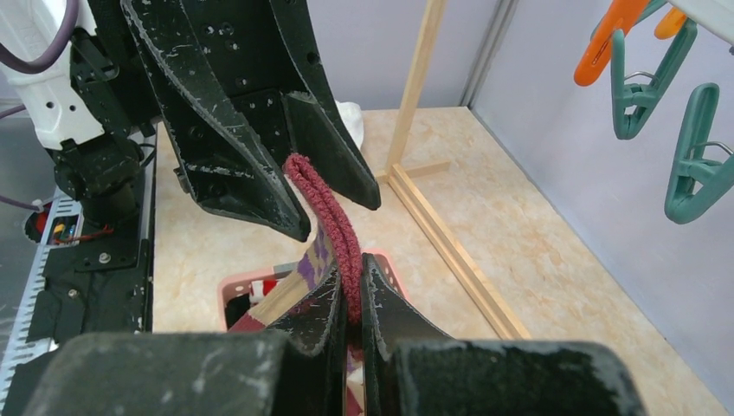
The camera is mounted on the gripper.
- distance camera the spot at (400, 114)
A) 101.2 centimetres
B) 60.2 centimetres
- B)
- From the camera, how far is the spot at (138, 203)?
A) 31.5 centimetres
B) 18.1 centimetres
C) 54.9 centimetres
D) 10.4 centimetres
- C)
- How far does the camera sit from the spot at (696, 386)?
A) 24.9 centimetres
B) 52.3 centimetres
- B)
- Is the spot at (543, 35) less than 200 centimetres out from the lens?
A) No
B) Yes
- B)
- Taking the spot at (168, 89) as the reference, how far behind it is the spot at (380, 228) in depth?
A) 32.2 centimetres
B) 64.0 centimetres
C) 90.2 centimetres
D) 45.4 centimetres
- D)
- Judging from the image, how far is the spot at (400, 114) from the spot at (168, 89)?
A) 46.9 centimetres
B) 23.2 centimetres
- A)
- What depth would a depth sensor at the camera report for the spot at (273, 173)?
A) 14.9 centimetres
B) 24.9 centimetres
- A)
